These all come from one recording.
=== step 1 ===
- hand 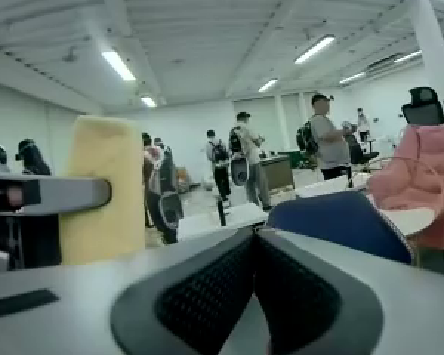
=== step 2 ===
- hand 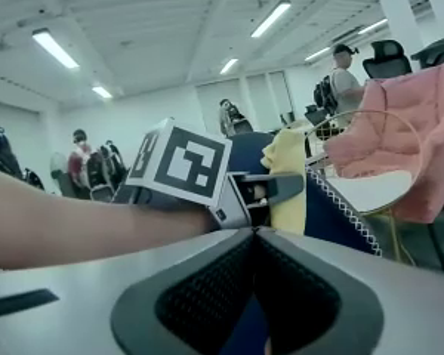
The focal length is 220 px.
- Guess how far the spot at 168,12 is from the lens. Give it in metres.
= 2.54
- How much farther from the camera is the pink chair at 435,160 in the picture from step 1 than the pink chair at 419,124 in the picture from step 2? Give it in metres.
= 0.23
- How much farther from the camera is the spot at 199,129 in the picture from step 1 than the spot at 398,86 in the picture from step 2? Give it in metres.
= 4.67
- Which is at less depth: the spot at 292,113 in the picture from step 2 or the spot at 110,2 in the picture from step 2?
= spot at 110,2 in the picture from step 2
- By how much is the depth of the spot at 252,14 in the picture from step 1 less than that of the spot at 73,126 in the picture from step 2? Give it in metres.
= 2.46
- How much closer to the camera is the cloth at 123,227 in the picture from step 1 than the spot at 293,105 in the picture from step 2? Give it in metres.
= 5.05
